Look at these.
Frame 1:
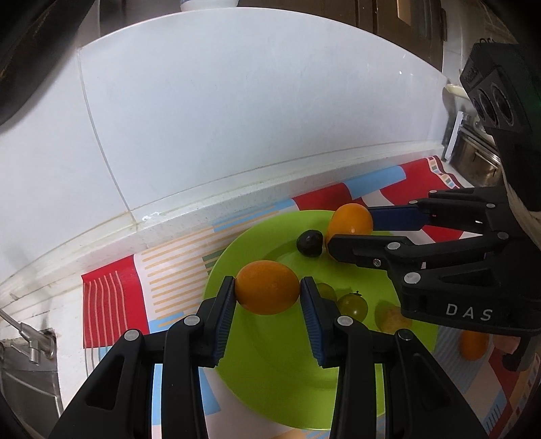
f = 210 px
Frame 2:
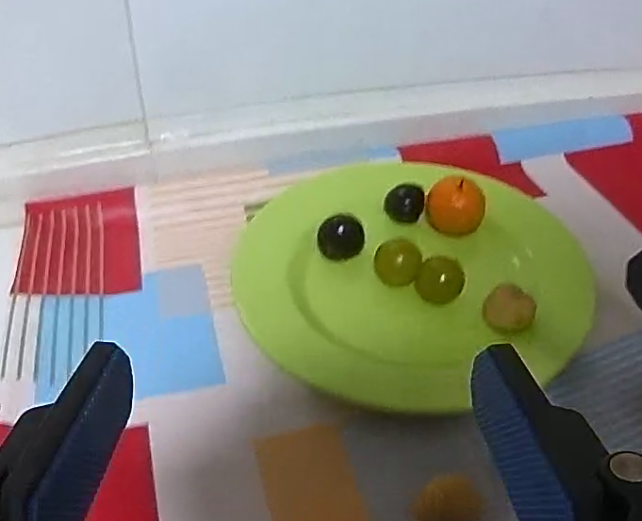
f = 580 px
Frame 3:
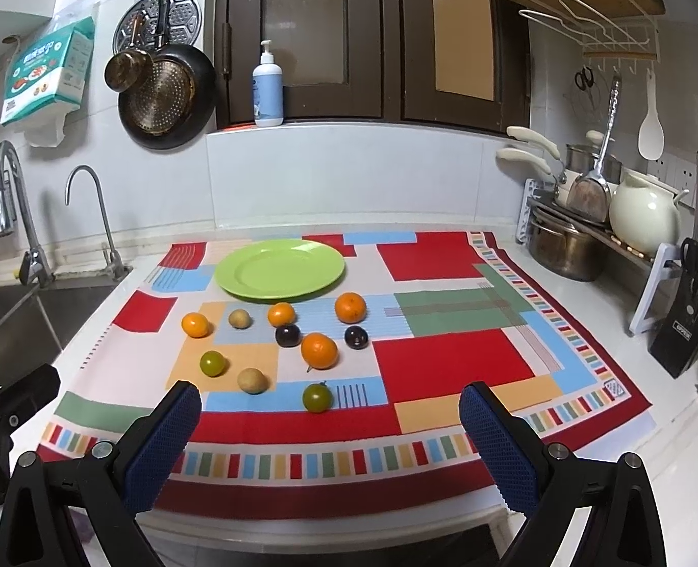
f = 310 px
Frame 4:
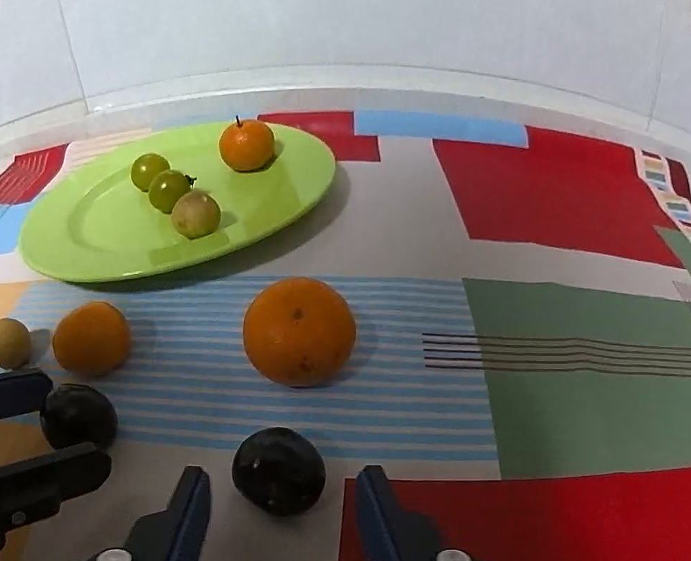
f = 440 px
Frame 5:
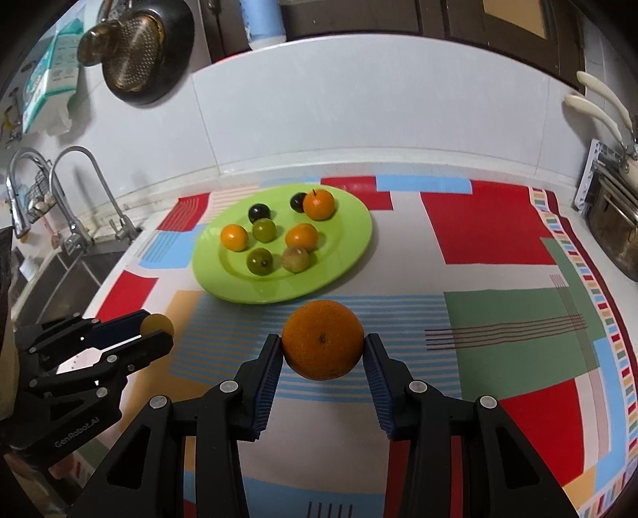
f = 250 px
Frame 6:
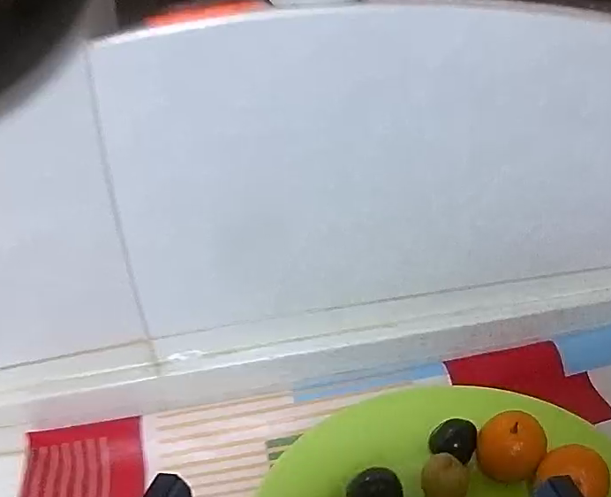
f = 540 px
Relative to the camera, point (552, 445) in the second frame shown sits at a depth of 3.3in.
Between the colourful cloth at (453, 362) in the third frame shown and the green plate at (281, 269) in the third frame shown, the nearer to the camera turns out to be the colourful cloth.
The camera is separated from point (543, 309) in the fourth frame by 8.0in.
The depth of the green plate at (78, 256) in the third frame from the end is 8.5in.
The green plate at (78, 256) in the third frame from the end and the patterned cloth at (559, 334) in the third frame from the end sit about 10.1in from each other.
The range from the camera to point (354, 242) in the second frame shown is 14.1in.
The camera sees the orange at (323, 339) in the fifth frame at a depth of 4.0in.
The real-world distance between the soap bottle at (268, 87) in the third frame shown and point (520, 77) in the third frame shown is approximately 24.1in.
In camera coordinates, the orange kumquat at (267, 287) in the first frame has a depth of 4.1in.
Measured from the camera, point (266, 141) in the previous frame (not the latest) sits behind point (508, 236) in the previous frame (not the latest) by 3.8in.
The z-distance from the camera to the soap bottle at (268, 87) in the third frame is 20.0in.
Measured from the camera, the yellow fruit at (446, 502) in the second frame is 8.8in away.
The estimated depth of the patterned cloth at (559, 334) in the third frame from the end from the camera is 7.5in.
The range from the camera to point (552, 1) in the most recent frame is 13.4in.
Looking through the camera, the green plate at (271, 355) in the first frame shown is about 5.5in away.
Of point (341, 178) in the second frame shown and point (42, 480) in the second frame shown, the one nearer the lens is point (42, 480) in the second frame shown.
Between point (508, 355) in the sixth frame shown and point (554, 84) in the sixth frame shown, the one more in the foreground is point (554, 84) in the sixth frame shown.
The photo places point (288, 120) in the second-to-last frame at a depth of 12.6in.
